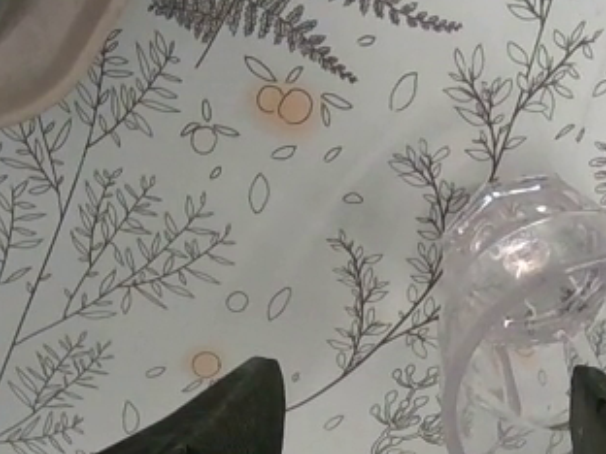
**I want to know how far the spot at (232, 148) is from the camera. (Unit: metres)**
I'd say 0.197 metres.

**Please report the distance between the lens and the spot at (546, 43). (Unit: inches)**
Roughly 7.2 inches.

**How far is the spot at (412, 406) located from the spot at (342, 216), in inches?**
Somewhere around 2.6 inches.

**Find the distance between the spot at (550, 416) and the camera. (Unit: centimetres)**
It's roughly 22.3 centimetres from the lens.

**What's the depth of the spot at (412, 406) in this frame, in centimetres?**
That's 22.5 centimetres.

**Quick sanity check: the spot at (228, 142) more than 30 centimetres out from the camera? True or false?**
false

